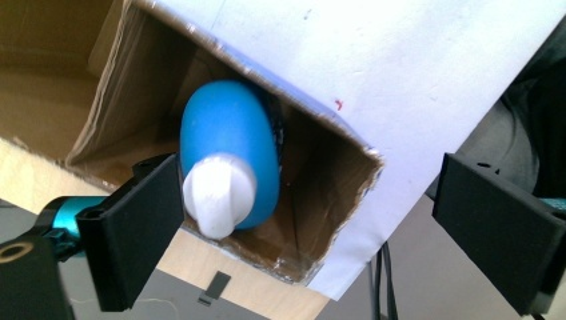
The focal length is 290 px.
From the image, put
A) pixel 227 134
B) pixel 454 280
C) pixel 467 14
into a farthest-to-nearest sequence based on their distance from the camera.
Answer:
pixel 454 280, pixel 467 14, pixel 227 134

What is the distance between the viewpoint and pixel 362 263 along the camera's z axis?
1.230ft

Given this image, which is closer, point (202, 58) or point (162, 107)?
point (162, 107)

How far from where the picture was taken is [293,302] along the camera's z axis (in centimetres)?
41.5

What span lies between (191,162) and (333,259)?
0.28 meters

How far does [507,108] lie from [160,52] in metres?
0.49

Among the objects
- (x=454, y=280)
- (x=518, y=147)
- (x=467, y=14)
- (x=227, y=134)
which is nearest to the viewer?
(x=227, y=134)

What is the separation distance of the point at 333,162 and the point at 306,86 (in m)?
0.10

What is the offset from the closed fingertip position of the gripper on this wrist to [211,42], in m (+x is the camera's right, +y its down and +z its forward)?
(-0.044, -0.064, 0.024)

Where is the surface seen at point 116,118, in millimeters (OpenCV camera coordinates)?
(-102, -26, 177)

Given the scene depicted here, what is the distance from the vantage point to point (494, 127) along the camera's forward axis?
0.42m

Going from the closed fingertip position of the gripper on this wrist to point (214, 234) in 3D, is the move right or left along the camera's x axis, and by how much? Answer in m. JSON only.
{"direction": "left", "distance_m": 0.040}

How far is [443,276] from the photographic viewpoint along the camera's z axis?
1139 millimetres

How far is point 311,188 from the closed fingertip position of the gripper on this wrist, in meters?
0.15

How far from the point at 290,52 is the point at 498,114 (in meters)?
0.34

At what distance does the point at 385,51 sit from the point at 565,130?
0.979 ft

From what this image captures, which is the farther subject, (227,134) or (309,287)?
(309,287)

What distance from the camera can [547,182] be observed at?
0.41 m

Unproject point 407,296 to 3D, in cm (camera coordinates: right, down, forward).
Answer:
(50.8, 55.8, 117.4)

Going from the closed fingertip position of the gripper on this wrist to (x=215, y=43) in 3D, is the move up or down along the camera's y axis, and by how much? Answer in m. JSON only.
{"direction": "up", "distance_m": 0.063}

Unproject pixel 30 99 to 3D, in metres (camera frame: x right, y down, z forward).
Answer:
(-0.167, -0.040, 0.190)

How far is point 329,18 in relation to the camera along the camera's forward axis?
11.25 inches

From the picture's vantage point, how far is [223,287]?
40.6 centimetres

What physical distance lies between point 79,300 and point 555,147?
1.64 meters

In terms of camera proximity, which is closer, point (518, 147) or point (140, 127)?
point (140, 127)

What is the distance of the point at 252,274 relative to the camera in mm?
398

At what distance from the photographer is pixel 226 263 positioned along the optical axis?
39.1cm
